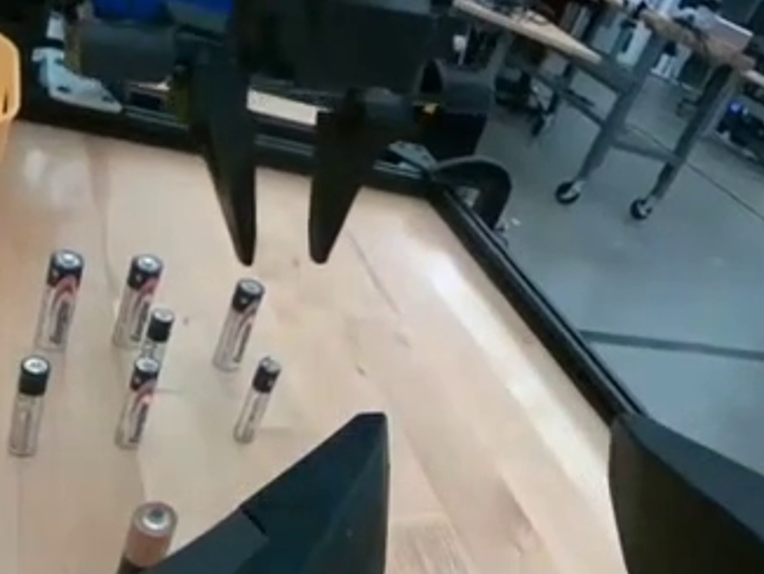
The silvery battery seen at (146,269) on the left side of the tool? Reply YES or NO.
YES

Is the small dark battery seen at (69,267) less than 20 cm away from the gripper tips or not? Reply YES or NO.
NO

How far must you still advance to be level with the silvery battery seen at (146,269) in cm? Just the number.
22.6

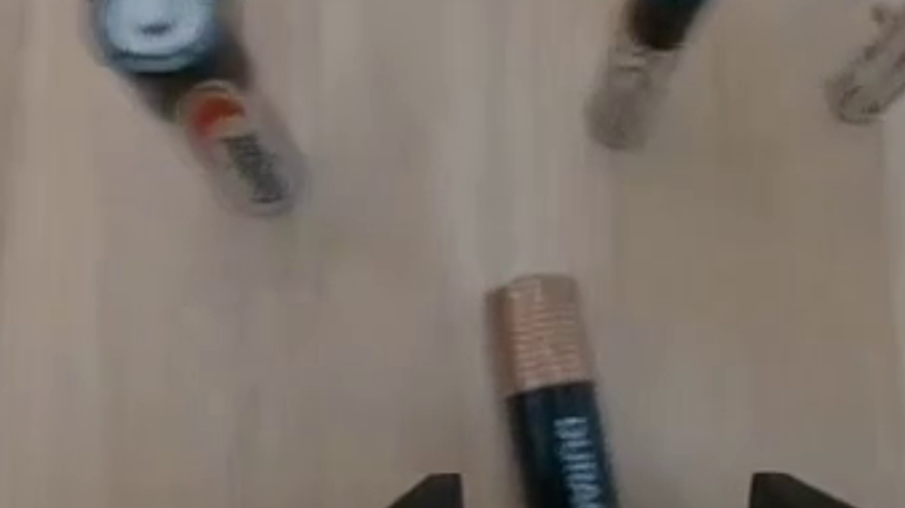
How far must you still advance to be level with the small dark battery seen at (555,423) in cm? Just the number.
1.1

